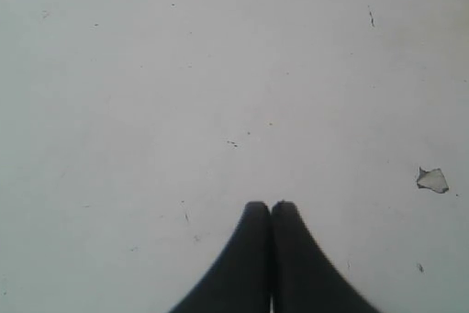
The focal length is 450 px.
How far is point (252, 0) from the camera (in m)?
0.474
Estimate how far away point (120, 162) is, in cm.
30.4
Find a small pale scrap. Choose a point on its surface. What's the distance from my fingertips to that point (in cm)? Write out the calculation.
Where the fingertips would meet: at (270, 234), depth ~ 12.0 cm
Small pale scrap: at (431, 180), depth ~ 30.2 cm
Forward = object depth - fingertip depth = 30.2 - 12.0 = 18.2 cm
Right of the fingertips ~ 11.0 cm
Down from the fingertips ~ 1.2 cm
Straight-line distance = sqrt(forward**2 + right**2 + down**2) = sqrt(18.2**2 + 11.0**2 + 1.2**2) = 21.3 cm
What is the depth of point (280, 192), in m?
0.289
